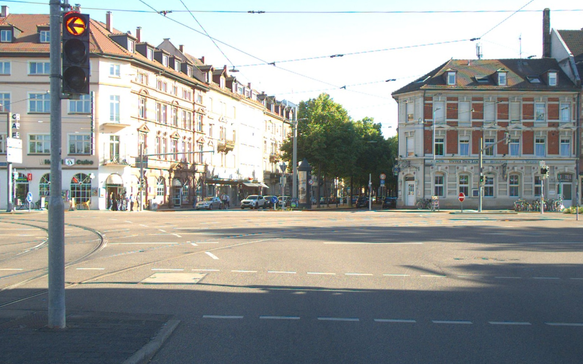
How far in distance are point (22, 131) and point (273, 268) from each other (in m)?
53.4

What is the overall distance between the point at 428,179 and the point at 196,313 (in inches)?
2070

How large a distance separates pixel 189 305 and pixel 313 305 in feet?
5.27

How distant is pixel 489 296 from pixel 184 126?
215ft

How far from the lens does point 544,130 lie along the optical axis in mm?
57768

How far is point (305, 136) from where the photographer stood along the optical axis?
2654 inches

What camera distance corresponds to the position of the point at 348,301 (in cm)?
804

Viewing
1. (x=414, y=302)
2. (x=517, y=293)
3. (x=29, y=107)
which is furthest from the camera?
(x=29, y=107)

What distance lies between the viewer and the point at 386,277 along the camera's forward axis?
10.3 metres

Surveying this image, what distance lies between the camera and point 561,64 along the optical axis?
60.9 metres

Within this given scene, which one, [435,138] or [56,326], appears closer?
[56,326]

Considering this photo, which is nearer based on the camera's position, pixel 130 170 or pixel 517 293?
pixel 517 293

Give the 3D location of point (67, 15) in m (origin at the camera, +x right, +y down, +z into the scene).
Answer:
(-2.26, -1.60, 6.00)

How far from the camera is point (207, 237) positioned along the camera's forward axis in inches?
702

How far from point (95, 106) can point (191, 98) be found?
17089mm

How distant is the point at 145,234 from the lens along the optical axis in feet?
62.6

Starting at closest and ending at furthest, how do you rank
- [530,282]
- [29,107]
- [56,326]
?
[56,326] < [530,282] < [29,107]

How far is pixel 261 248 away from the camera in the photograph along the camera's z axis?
583 inches

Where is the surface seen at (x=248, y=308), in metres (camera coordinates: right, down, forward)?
(-0.55, 1.54, 7.47)

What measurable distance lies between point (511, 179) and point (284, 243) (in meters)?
47.3

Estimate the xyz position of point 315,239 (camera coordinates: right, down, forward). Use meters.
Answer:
(0.72, 1.64, 17.69)

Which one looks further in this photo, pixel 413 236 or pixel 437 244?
pixel 413 236

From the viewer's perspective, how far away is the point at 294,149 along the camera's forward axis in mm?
61807
